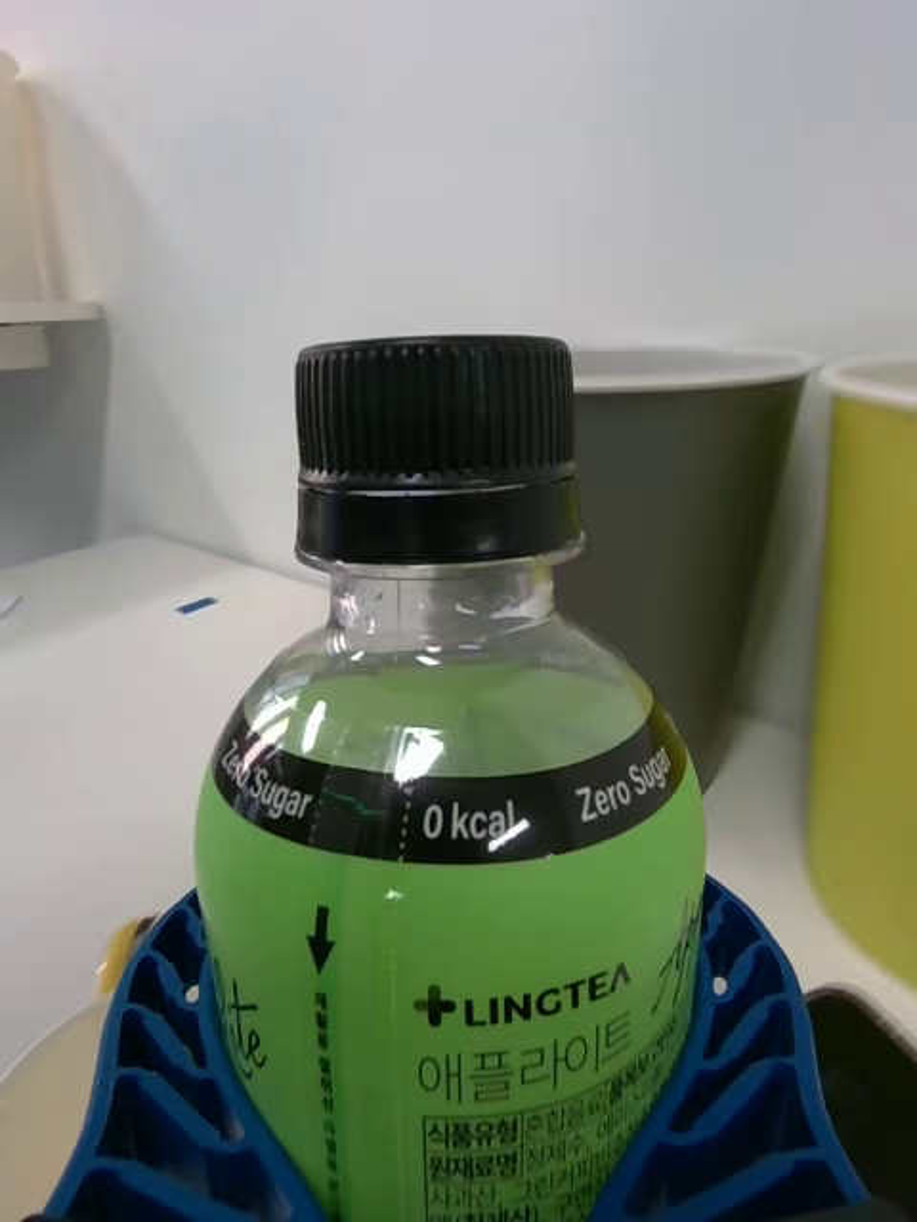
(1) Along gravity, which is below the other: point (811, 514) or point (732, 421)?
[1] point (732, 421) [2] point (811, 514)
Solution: 2
